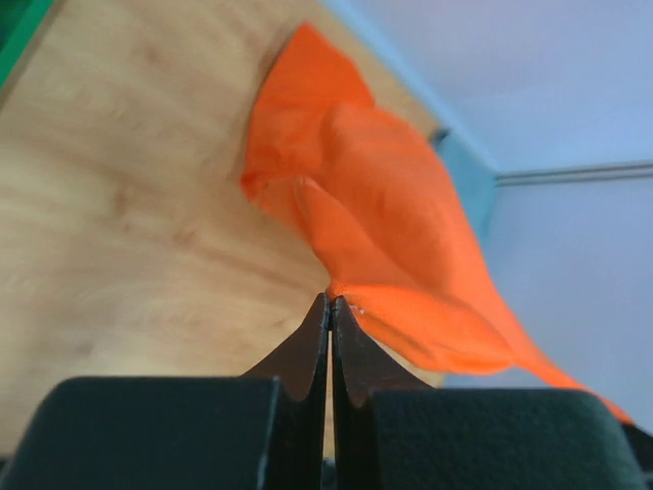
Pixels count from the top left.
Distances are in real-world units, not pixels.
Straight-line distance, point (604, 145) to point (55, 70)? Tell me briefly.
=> roughly 944 millimetres
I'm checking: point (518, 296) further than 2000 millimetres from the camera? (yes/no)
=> no
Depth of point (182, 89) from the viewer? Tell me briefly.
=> About 498 millimetres from the camera.
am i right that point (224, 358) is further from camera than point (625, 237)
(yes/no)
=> no
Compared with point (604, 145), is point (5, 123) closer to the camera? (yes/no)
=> yes
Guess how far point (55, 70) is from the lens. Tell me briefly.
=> That's 410 millimetres.
